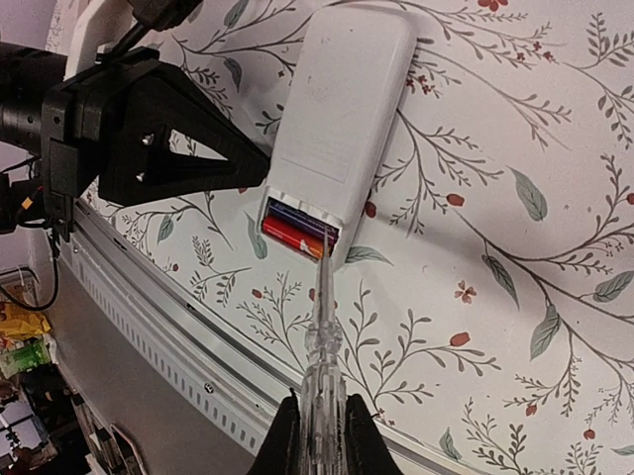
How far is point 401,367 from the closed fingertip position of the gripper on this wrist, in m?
0.096

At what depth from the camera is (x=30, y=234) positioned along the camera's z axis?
52.7 cm

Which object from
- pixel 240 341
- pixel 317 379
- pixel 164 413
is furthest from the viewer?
pixel 164 413

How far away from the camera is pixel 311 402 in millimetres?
85

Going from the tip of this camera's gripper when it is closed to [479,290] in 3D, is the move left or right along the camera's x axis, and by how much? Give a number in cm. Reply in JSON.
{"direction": "right", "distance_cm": 7.5}

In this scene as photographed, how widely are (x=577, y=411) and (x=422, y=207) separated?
0.142 m

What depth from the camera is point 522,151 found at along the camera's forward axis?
0.126 m

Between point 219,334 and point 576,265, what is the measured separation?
0.238 metres

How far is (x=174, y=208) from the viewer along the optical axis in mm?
245

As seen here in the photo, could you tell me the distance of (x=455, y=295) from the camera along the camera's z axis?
154 millimetres

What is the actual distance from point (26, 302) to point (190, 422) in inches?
24.39

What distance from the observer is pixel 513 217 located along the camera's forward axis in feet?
0.439

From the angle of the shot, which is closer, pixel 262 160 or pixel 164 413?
pixel 262 160

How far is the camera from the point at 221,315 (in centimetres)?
24.0

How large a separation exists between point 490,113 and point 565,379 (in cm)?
13.6

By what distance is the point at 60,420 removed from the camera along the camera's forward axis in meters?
2.225

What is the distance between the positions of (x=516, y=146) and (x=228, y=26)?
0.189 meters

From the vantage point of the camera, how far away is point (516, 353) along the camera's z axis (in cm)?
14.2

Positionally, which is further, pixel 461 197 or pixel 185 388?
pixel 185 388

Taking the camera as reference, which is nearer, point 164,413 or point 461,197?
point 461,197

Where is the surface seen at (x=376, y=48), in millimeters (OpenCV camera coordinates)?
(26, -83, 134)

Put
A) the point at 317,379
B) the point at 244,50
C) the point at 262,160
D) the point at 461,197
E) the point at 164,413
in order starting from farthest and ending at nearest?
the point at 164,413 > the point at 244,50 > the point at 262,160 > the point at 461,197 > the point at 317,379

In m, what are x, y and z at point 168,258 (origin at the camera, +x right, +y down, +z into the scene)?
(-0.124, 0.019, 0.262)

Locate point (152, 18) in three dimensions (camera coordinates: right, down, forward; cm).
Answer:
(-6.8, -8.9, 10.6)

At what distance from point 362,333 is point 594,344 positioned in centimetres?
12.7

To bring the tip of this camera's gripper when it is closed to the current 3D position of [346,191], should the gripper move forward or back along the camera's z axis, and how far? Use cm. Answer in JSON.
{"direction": "forward", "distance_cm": 6.1}

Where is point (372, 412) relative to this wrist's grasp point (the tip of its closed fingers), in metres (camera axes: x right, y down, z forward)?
(0.032, 0.058, 0.097)
